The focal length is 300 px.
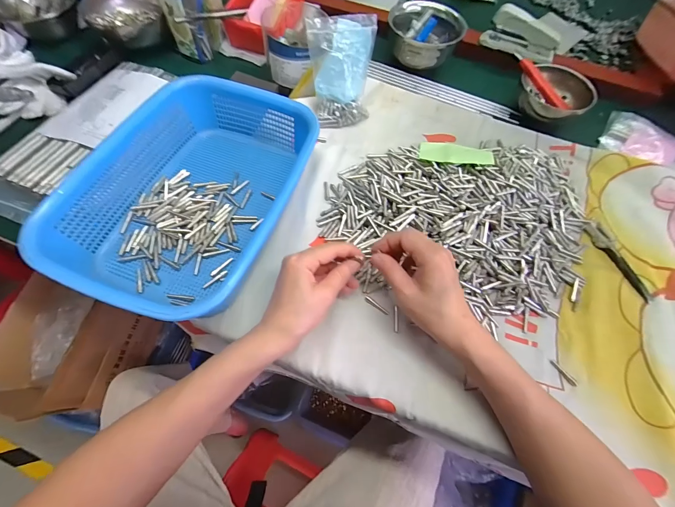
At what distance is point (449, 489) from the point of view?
0.642 m

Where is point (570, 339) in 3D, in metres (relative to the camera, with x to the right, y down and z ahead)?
(0.250, 0.092, 0.318)

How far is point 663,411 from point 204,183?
54.9 centimetres

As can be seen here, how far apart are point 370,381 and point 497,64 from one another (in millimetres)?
591

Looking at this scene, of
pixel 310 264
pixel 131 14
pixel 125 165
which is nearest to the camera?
pixel 310 264

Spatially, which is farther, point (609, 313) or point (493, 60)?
point (493, 60)

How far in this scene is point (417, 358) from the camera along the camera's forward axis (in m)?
0.301

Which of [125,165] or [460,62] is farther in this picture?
[460,62]

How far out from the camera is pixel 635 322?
0.323 m

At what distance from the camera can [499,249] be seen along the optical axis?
0.347 metres

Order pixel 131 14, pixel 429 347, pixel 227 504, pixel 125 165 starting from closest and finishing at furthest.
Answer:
pixel 429 347 → pixel 125 165 → pixel 227 504 → pixel 131 14

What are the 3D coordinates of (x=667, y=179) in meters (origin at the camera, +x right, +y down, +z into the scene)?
(0.446, -0.100, 0.400)

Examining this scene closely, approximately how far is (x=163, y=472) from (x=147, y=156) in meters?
0.332

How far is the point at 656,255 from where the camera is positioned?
383 mm

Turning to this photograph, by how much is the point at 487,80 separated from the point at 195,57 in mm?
524

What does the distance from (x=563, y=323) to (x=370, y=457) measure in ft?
1.143

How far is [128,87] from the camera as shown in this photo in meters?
0.421

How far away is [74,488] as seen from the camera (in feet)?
0.691

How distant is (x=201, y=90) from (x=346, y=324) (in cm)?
34.1

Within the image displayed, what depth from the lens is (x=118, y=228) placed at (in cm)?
34.7

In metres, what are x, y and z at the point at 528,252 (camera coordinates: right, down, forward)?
(0.224, -0.001, 0.349)

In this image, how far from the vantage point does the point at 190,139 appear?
1.327ft
